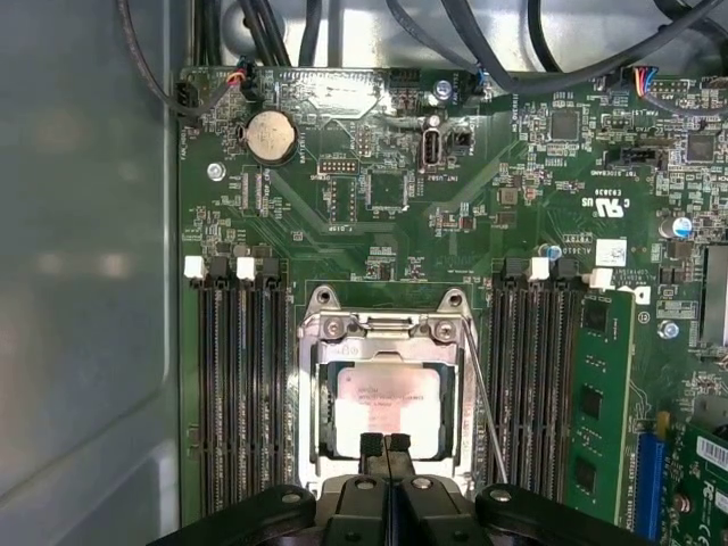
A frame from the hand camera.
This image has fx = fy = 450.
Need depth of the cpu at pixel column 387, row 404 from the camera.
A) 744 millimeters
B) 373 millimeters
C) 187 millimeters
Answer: C) 187 millimeters
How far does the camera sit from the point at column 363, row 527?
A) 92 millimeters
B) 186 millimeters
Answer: A) 92 millimeters
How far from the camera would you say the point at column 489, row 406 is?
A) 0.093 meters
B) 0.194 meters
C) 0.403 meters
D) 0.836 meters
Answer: B) 0.194 meters
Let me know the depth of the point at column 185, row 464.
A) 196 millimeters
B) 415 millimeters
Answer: A) 196 millimeters
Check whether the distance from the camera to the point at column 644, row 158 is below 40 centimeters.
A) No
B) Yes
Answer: B) Yes
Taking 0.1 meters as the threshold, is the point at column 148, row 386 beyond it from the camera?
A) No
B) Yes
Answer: B) Yes
